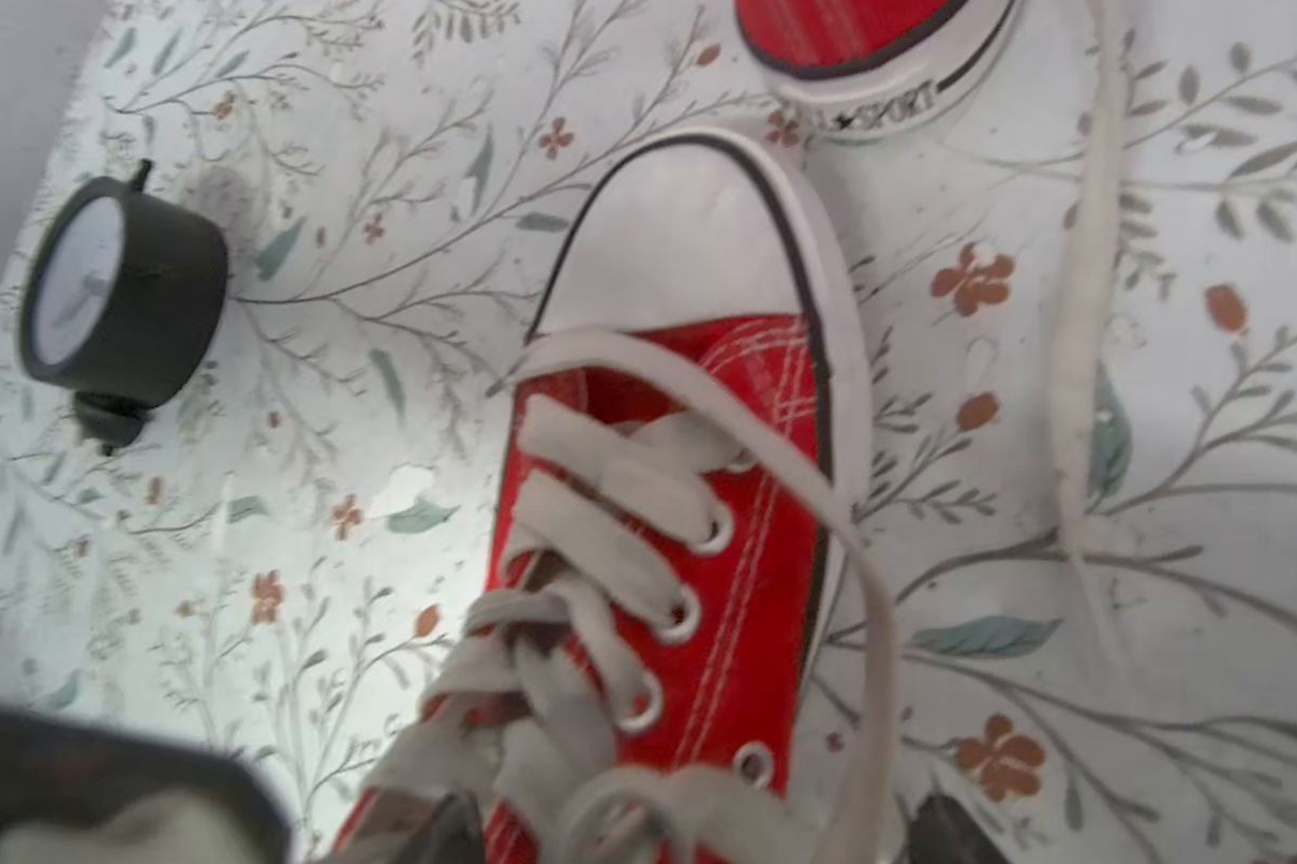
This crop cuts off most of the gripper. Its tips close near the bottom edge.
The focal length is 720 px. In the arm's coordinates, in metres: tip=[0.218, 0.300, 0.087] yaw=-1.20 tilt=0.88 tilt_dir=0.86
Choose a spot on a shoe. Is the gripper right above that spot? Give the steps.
Shoe: pixel (610, 704)
Where the gripper would land: (759, 817)
Offset right in the image ≈ -0.027 m
Offset up in the image ≈ 0.015 m
Image right, in the arm's axes = (cos(yaw), sin(yaw)) = (cos(-1.20), sin(-1.20)) = (0.362, -0.932)
Image up, in the arm's axes = (-sin(yaw), cos(yaw)) = (0.932, 0.362)
Move = offset right × image right + offset up × image up = -0.027 × (0.362, -0.932) + 0.015 × (0.932, 0.362) = (0.004, 0.031) m
New position = tip + move = (0.218, 0.300) + (0.004, 0.031) = (0.222, 0.331) m
Length of the move = √(0.004² + 0.031²) = 0.031 m
Lined up (within 0.02 m)? 0.031 ≥ 0.02, so no
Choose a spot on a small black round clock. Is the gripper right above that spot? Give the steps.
Small black round clock: pixel (123, 298)
Where the gripper would land: (759, 817)
Offset right in the image ≈ -0.274 m
Offset up in the image ≈ 0.146 m
Image right, in the arm's axes = (cos(yaw), sin(yaw)) = (cos(-1.20), sin(-1.20)) = (0.362, -0.932)
Image up, in the arm's axes = (-sin(yaw), cos(yaw)) = (0.932, 0.362)
Move = offset right × image right + offset up × image up = -0.274 × (0.362, -0.932) + 0.146 × (0.932, 0.362) = (0.037, 0.308) m
New position = tip + move = (0.218, 0.300) + (0.037, 0.308) = (0.255, 0.608) m
Length of the move = √(0.037² + 0.308²) = 0.310 m
Lined up (within 0.02 m)? 0.310 ≥ 0.02, so no
